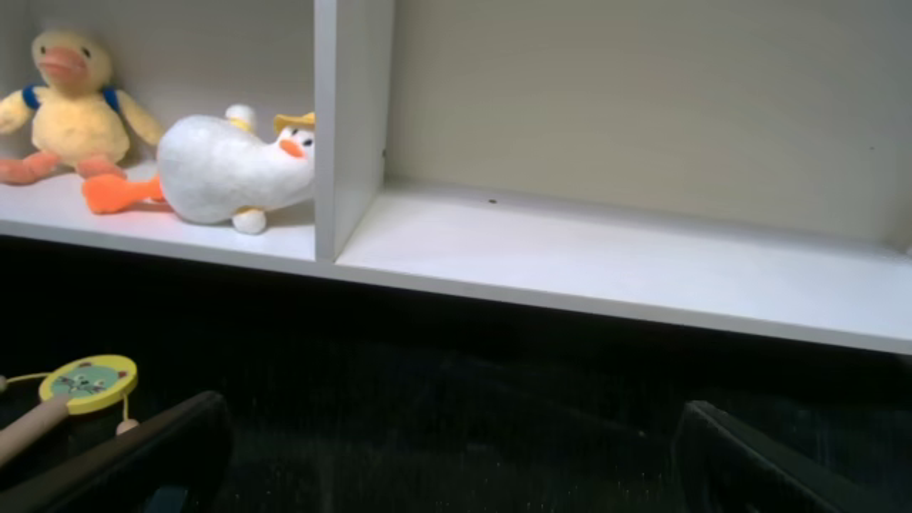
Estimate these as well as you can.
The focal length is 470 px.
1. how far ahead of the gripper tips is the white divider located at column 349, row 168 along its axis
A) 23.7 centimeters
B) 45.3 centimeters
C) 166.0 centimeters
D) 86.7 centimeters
A) 23.7 centimeters
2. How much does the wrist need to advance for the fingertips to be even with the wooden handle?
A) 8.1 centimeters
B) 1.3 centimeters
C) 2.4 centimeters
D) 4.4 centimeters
A) 8.1 centimeters
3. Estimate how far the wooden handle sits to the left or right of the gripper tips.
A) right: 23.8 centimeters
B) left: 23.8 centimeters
B) left: 23.8 centimeters
